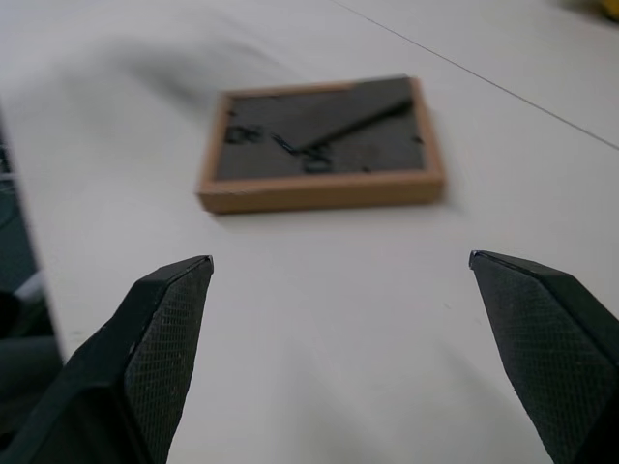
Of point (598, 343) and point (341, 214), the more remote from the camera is point (341, 214).
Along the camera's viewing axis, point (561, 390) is 6.7 centimeters out.
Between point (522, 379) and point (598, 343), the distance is 2.4 centimeters.
